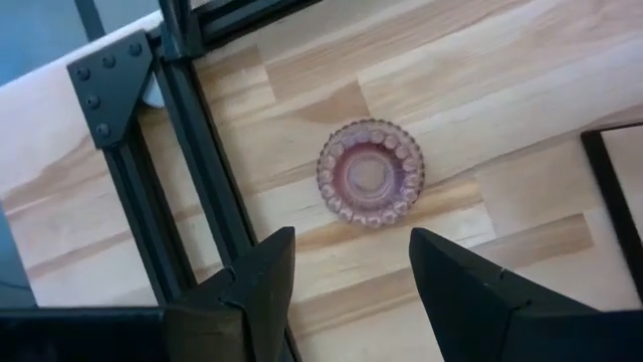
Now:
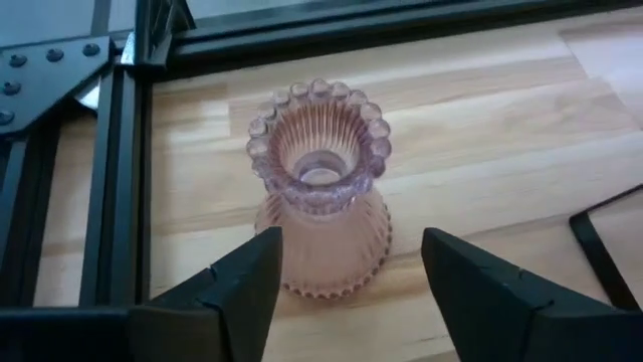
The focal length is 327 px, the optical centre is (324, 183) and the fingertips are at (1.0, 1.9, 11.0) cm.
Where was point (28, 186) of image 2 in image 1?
[145, 178]
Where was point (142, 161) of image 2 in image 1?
[213, 138]
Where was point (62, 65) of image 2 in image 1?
[119, 70]
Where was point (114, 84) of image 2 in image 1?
[166, 76]
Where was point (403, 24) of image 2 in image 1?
out of view
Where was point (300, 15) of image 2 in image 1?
out of view
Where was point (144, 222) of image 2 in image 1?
[234, 188]
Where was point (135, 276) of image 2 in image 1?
[245, 230]
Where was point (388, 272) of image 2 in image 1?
[424, 198]
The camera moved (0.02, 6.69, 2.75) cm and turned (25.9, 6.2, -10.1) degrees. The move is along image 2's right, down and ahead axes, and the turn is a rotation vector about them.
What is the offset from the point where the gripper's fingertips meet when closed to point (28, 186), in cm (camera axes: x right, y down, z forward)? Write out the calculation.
Match in image 1: (145, 178)
Lens distortion: small
Without the rotation = (145, 178) rotated by (-25.9, -6.2, 10.1) degrees = (68, 298)
Parallax in y = 298 − 186 = 112 px
Pixels from centre = 298 − 183 = 115 px
Depth = (focal length × move down − pixels from centre × move ahead) ÷ parallax = (327 × 6.69 − 115 × 2.75) ÷ 112 = (2187.63 − 316.25) ÷ 112 = 1871.38 ÷ 112 = 16.7 cm
Right of the camera ≈ -15.3 cm
Down from the camera ≈ 0.1 cm
From the fingertips = (right, down, depth) − fingertips = (-15.3, 0.1, 16.7) − (1.0, 1.9, 11.0) = (-16.3, -1.8, 5.7) cm
Between the fingers? no
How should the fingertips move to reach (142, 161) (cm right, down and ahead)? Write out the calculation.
Match in image 1: (213, 138)
Lens distortion: small
Without the rotation = (213, 138) rotated by (-25.9, -6.2, 10.1) degrees = (164, 266)
Parallax in y = 266 − 161 = 105 px
Pixels from centre = 266 − 183 = 83 px
Depth = (focal length × move down − pixels from centre × move ahead) ÷ parallax = (327 × 6.69 − 83 × 2.75) ÷ 105 = (2187.63 − 228.25) ÷ 105 = 1959.38 ÷ 105 = 18.7 cm
Right of the camera = (x − centre x) × depth ÷ focal length = (142 − 324) × 18.7 ÷ 327 = -10.4 cm
Down from the camera = (y − centre y) × depth ÷ focal length = (161 − 183) × 18.7 ÷ 327 = -1.3 cm
From the fingertips = (right, down, depth) − fingertips = (-10.4, -1.3, 18.7) − (1.0, 1.9, 11.0) = (-11.4, -3.2, 7.7) cm
Between the fingers? no
